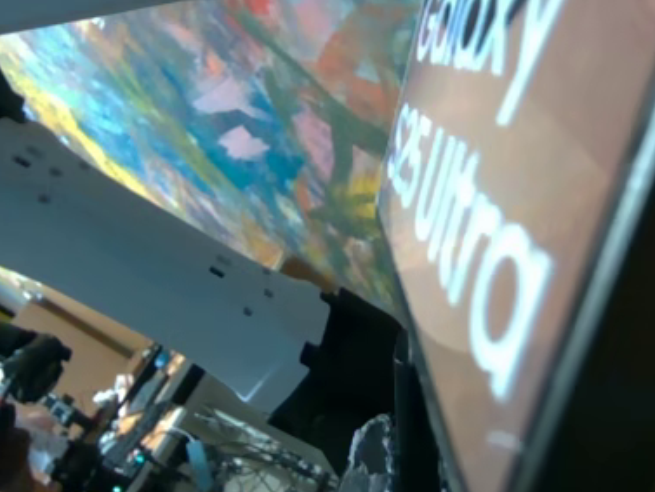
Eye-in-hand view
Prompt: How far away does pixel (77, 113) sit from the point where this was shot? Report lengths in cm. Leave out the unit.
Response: 161.5

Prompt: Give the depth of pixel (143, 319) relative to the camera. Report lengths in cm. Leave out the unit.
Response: 29.6

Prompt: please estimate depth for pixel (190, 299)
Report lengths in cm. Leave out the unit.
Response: 29.7

